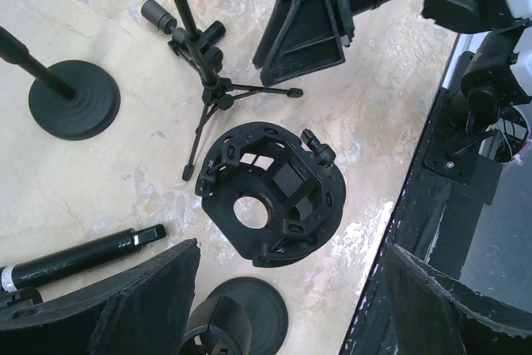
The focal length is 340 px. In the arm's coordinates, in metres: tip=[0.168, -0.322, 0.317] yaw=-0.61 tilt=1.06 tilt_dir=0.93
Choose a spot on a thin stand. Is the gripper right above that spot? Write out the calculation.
Thin stand: at (74, 95)
Where the gripper would land: (289, 255)
Gap right in the image ≈ -0.283 m
Gap up in the image ≈ 0.210 m
Image right, in the arm's axes = (cos(yaw), sin(yaw)) = (cos(-0.61), sin(-0.61)) = (0.820, -0.573)
Image up, in the arm's axes = (-sin(yaw), cos(yaw)) = (0.573, 0.820)
Move = gap right × image right + gap up × image up = -0.283 × (0.820, -0.573) + 0.210 × (0.573, 0.820) = (-0.112, 0.334) m
New position = tip + move = (0.168, -0.322) + (-0.112, 0.334) = (0.056, 0.012) m
Distance to move = √((-0.112)² + 0.334²) = 0.352 m
Lined up (within 0.02 m)? 0.352 ≥ 0.02, so no
